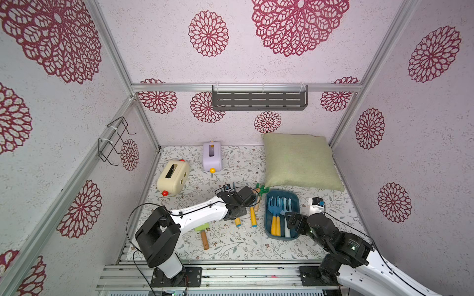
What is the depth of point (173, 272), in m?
0.62
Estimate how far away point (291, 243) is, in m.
0.85
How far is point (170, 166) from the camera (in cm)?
100.7
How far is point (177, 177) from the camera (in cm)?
95.9
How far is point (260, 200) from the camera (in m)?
0.98
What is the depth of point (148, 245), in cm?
45.2
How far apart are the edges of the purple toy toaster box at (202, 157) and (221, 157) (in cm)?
11.0
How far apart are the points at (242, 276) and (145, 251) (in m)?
0.48
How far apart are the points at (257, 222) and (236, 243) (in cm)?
14.5
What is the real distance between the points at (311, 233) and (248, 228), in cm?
33.4
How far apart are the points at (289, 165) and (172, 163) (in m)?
0.65
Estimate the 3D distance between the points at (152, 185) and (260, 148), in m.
0.71
